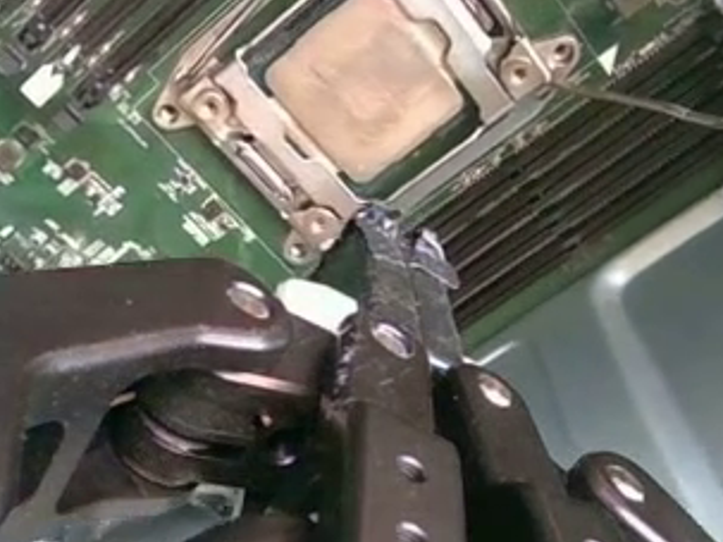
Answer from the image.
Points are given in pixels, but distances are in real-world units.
1. Judging from the image, how far is the point at <652, 442> from the point at <411, 22>? No need to be exact. Say it as you would aloud.
Twelve centimetres.
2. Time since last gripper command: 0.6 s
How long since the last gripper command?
It has been 0.6 s since the last gripper command.
3. Would the point at <273, 156> be more than 19 centimetres from the camera in this shot? True or false?
True.
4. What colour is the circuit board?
The circuit board is green.
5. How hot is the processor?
Can't tell from a photo.
6. The point at <640, 516> from the point at <399, 251>, distance? No need to be exact. Say it as you would aloud.
Six centimetres.
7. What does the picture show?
A dark robotic gripper reaches toward a processor socket on a circuit board, with a row of long dark slots beside it.
8. Distance of the point at <182, 380> relative to the point at <273, 156>? No need to be exact. Say it as you would aloud.
Seventeen centimetres.
